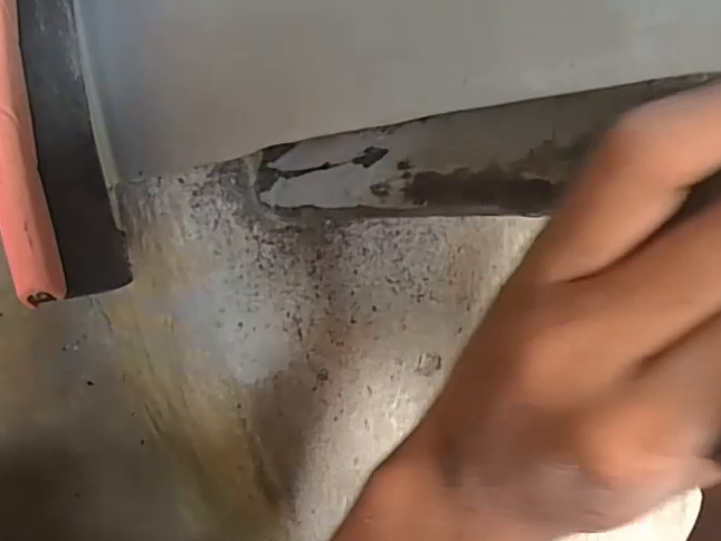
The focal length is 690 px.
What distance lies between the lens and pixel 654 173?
0.368 ft

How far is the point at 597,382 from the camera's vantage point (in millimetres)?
121

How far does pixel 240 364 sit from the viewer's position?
0.328 metres

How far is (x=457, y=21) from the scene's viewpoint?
137mm

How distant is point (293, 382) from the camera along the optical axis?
34.3 cm

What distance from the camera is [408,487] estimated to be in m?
0.190

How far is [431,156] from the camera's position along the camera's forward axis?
0.218m
